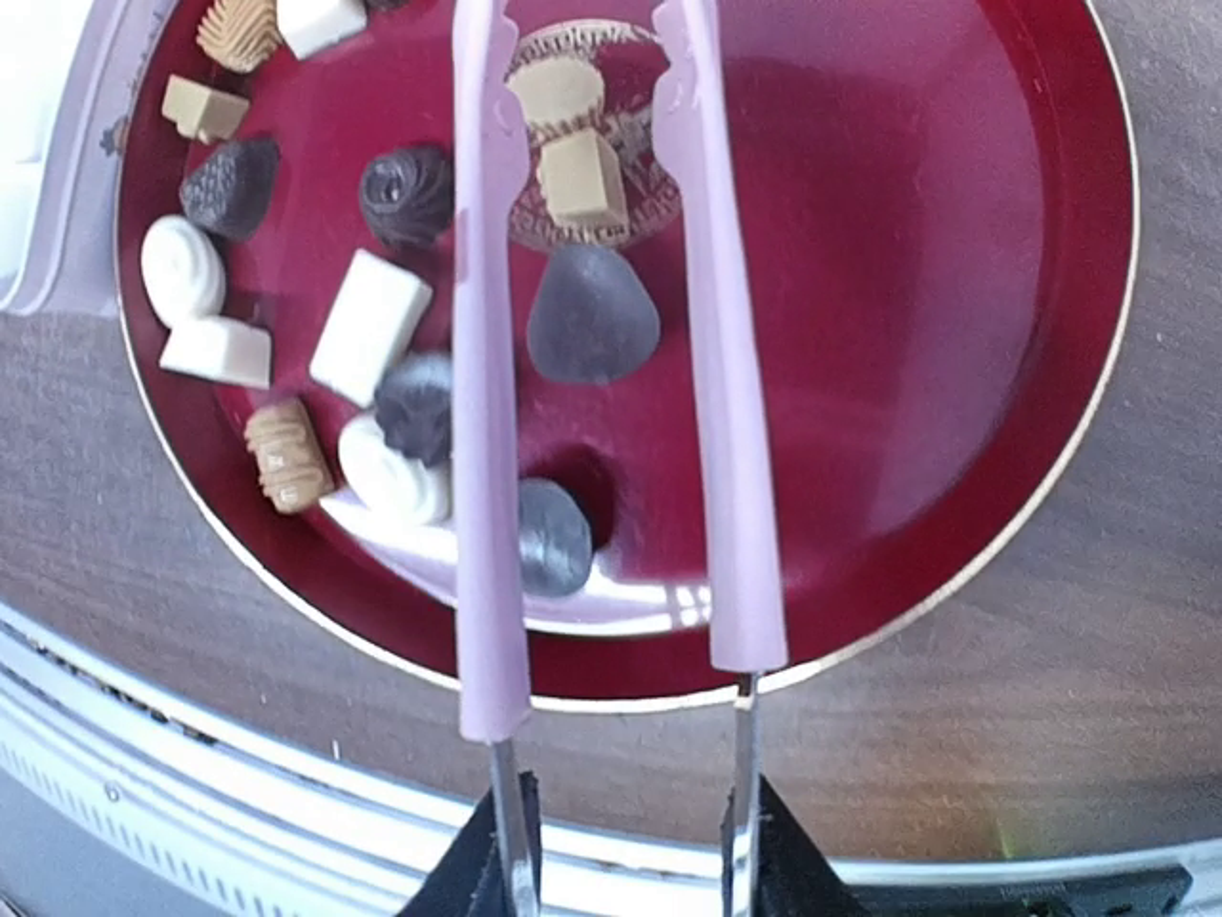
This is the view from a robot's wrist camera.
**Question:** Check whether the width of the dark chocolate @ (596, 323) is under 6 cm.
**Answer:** Yes

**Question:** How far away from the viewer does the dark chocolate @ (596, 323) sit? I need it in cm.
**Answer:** 14.6 cm

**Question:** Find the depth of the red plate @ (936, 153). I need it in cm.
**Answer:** 15.2 cm

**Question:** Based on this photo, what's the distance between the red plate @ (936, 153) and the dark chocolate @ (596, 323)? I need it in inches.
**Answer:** 4.2 in

